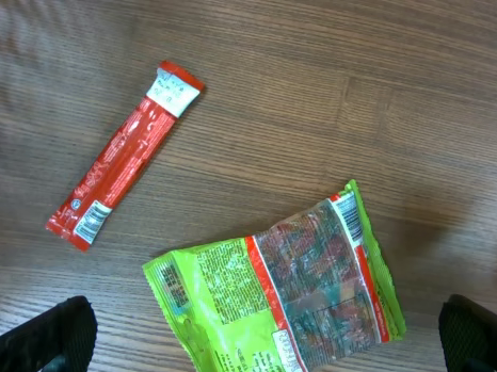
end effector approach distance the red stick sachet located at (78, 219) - 14.6 cm
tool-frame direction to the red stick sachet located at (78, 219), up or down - Down
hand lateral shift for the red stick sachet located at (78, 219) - Left by 13.9 cm
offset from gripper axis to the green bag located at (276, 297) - Right by 0.6 cm and down by 11.5 cm
